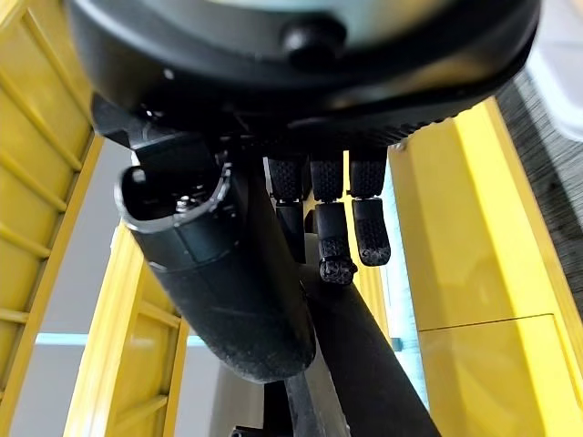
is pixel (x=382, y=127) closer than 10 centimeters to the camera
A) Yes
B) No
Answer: A
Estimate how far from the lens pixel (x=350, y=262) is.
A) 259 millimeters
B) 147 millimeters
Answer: B
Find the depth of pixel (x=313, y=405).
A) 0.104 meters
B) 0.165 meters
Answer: A
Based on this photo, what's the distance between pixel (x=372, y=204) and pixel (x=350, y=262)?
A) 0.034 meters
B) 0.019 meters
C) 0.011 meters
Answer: A
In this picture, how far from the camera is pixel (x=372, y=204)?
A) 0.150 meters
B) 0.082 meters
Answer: A
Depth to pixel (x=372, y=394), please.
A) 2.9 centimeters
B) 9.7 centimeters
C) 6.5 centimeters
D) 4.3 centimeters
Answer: B
